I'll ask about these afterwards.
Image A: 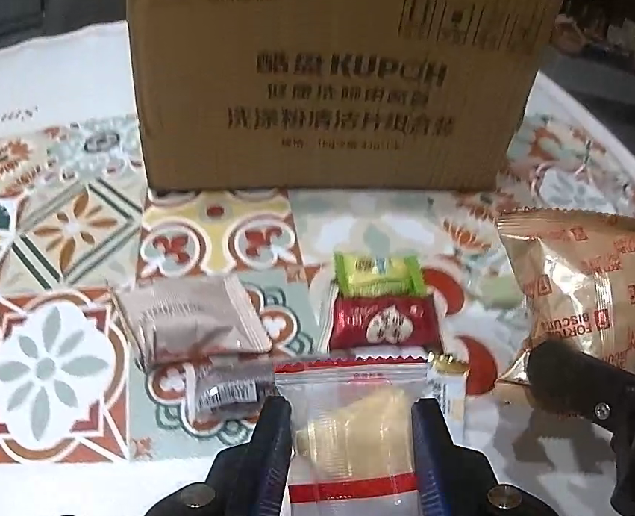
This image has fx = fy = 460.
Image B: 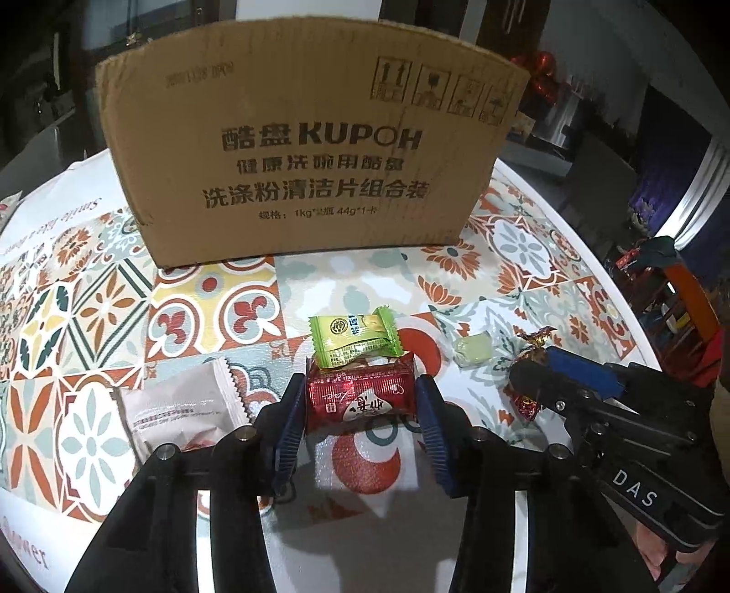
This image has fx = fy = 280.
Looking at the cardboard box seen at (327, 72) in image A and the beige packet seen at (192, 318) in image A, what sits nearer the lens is the beige packet.
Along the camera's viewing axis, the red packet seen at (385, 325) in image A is 20.3cm out.
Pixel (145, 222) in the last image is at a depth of 12.5cm.
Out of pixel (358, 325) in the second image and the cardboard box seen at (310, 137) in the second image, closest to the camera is the cardboard box seen at (310, 137) in the second image.
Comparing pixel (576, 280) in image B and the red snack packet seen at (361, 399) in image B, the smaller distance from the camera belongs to the red snack packet seen at (361, 399) in image B.
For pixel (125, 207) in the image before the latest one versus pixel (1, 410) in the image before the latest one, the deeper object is pixel (125, 207) in the image before the latest one.
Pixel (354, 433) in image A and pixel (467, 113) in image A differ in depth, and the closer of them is pixel (354, 433) in image A.
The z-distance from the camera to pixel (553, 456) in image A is 17.7cm.
